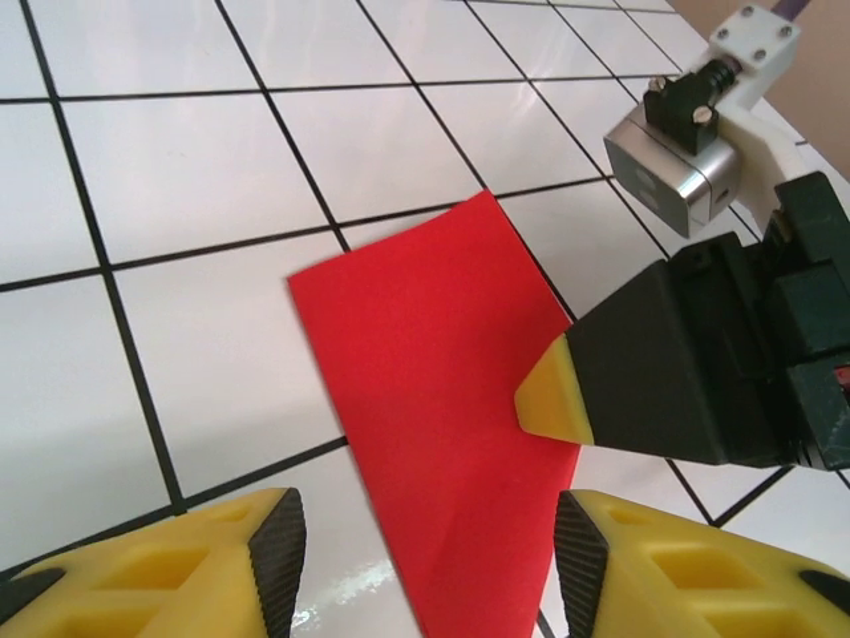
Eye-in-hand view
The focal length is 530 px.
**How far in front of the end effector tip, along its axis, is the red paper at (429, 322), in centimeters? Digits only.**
14.8

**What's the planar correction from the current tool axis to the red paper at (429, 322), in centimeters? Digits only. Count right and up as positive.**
0.1, -3.5

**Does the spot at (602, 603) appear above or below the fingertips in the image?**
below

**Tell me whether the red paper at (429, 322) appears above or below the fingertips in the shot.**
above

